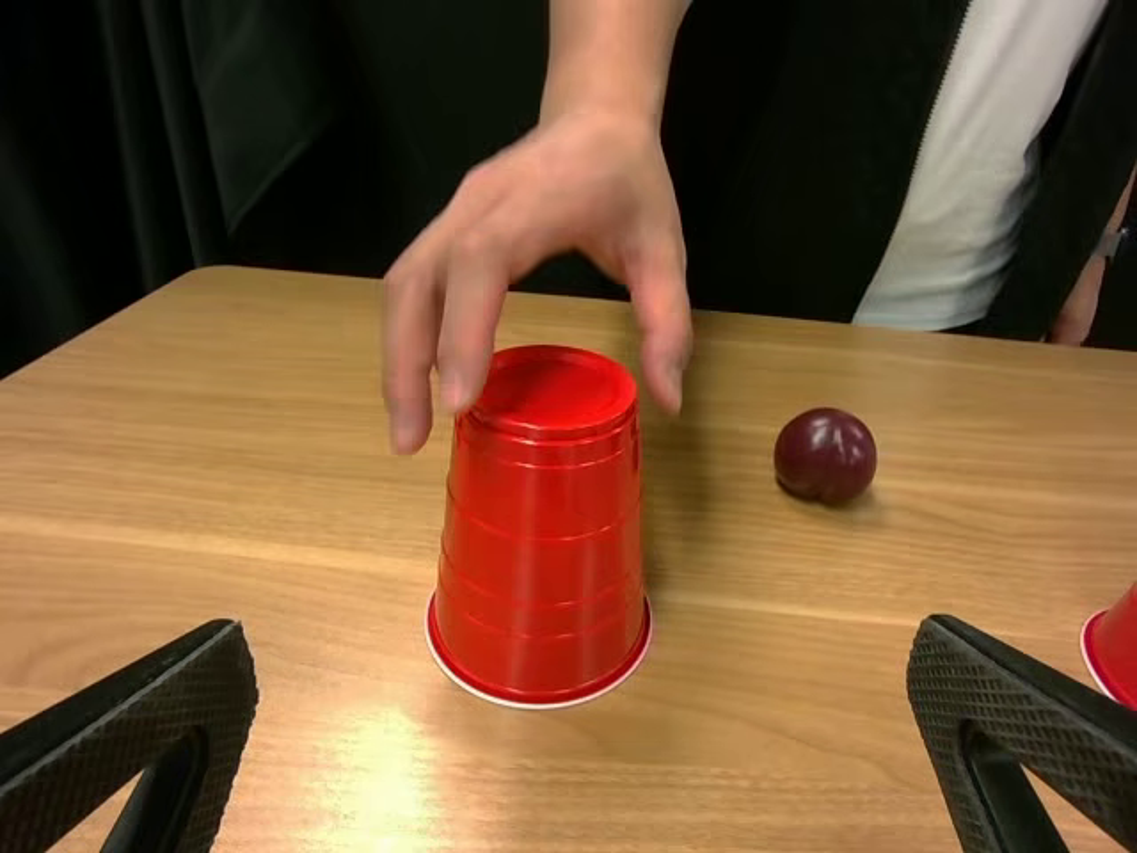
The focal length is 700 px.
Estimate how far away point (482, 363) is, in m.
0.210
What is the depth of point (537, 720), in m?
0.256
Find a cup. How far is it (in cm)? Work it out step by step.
Pixel: (539, 617)
Opposite edges: (538, 347), (538, 706)
Span in the image = 706 − 347 = 359 px
Actual span ≈ 13.6 cm
Depth = focal length × actual span / span in the image = 700 × 13.6 / 359 = 26.5 cm
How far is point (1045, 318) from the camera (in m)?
0.632
